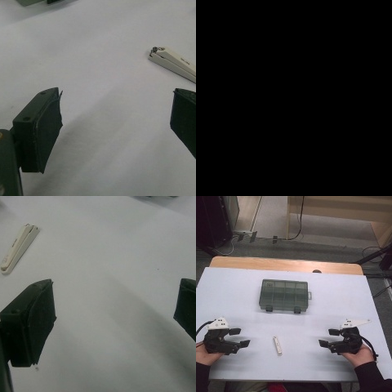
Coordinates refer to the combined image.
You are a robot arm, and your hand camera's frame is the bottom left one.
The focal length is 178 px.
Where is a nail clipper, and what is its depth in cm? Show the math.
Pixel: (18, 249)
Edge pixels: (1, 273), (33, 225)
Size in pixels = √((33 - 1)² + (273 - 225)²) = 58 px
Physical size ≈ 7.1 cm
Distance = focal length × physical size / size in pixels = 178 × 7.1 / 58 = 21.8 cm
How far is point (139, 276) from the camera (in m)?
0.154
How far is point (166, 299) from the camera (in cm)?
13.7
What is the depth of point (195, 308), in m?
0.086
